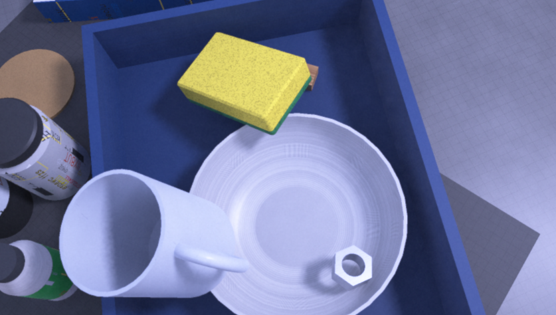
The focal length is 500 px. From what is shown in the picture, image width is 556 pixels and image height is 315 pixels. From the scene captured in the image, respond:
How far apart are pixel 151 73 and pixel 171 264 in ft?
0.935

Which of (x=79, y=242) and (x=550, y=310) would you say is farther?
(x=550, y=310)

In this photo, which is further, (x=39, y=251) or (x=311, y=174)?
(x=311, y=174)

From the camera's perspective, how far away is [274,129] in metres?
0.455

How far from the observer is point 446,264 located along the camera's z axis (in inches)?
16.78

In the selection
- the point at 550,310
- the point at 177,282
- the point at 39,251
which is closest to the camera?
the point at 177,282

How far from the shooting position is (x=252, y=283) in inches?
18.16

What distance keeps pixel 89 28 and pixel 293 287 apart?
324 millimetres

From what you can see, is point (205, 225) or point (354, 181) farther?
point (354, 181)

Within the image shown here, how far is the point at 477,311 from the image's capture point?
391mm

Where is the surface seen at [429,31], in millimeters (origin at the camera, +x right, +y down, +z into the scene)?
(172, -143, 563)

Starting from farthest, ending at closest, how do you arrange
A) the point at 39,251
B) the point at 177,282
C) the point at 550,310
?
the point at 550,310, the point at 39,251, the point at 177,282

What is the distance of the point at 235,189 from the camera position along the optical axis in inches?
19.40

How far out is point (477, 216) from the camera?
491 mm

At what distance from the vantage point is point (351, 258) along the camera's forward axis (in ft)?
1.476

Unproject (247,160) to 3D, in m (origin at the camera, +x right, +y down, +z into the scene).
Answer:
(-0.030, 0.003, 0.494)

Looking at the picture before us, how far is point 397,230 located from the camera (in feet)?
1.459

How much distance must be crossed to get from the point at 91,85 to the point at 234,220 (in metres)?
0.189

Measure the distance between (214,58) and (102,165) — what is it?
14.8 cm

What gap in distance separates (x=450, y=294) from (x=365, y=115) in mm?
199

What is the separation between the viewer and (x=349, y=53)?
21.81 inches

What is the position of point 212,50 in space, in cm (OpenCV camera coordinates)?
(-6.6, -10.7, 49.5)

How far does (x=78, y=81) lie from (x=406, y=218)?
387 mm
